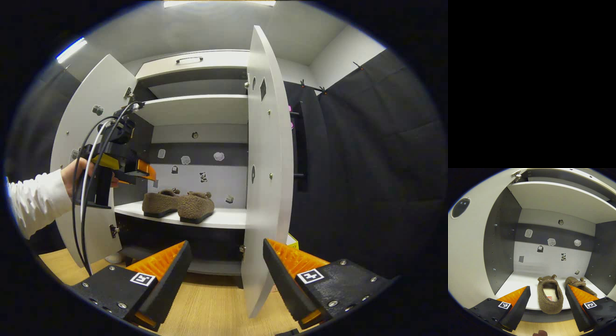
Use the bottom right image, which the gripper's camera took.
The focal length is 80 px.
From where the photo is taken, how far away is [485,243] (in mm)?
176

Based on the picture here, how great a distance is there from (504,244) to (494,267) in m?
0.11

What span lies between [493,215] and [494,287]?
269 mm

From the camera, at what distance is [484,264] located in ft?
0.59

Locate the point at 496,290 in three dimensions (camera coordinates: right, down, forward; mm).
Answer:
(-152, 170, 244)

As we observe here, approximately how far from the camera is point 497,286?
0.25 meters

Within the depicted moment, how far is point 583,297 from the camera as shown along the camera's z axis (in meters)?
0.07

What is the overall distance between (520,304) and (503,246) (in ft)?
0.84

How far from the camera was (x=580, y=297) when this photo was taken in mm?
76

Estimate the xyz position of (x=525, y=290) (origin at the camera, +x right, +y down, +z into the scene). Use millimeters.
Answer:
(-15, 85, 129)

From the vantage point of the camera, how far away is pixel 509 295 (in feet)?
0.34

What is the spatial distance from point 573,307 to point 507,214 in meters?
0.35

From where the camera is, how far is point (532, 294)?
259 mm

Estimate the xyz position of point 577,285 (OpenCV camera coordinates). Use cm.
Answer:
(16.5, 15.0, 22.0)

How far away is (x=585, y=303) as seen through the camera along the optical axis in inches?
2.15

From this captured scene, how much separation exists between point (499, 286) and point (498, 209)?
12.66 inches

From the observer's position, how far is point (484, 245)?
17.2cm
